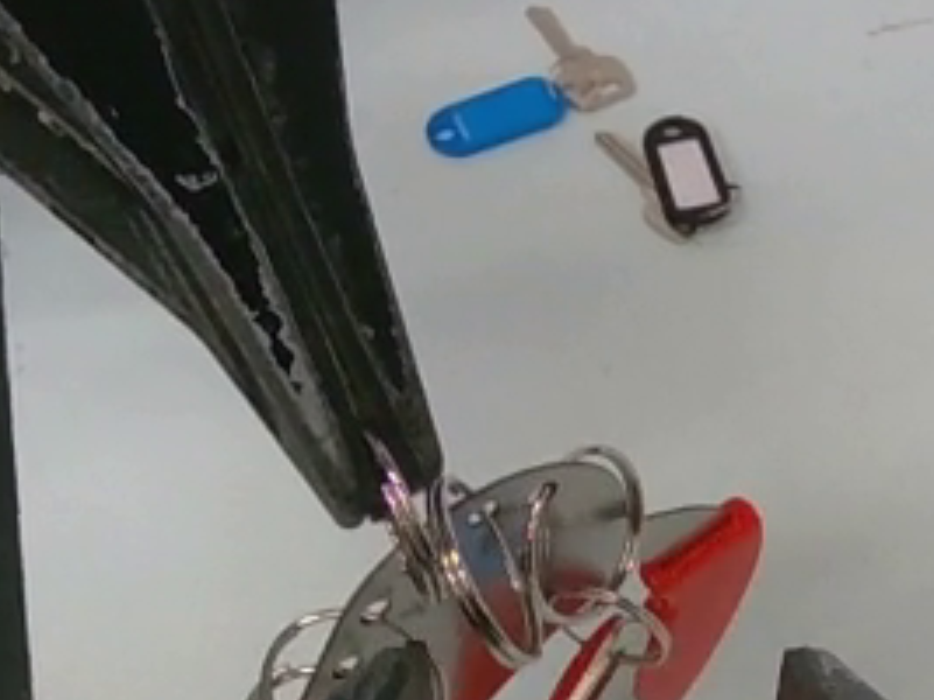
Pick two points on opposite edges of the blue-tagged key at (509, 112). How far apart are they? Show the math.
Real size: about 4.6 cm
Opposite edges: (432, 140), (561, 94)
Size in pixels = sqrt((561 - 432)^2 + (140 - 94)^2) = 137 px
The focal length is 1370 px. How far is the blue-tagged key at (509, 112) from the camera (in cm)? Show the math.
Distance = focal length * real size / size in pixels = 1370 * 4.6 / 137 = 46.0 cm
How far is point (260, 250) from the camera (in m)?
0.13
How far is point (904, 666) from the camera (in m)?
0.37
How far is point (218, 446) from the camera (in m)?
0.40
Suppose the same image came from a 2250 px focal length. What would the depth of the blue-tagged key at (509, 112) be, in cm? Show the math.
Distance = focal length * real size / size in pixels = 2250 * 4.6 / 137 = 75.5 cm
